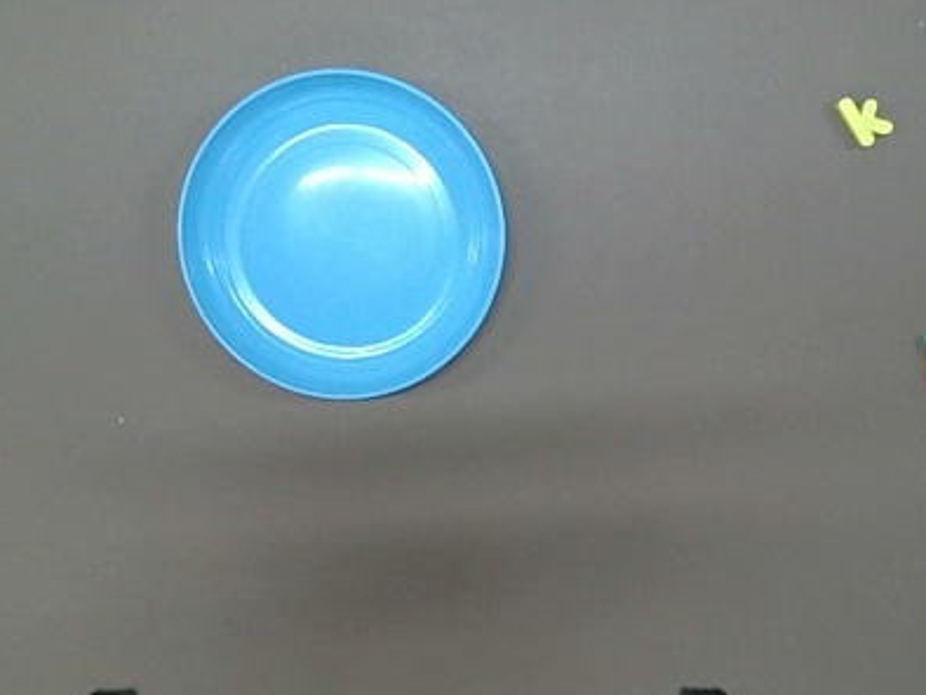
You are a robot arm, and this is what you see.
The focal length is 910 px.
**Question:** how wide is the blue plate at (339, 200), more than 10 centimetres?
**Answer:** yes

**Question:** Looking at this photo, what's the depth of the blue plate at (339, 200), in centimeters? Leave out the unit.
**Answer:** 57

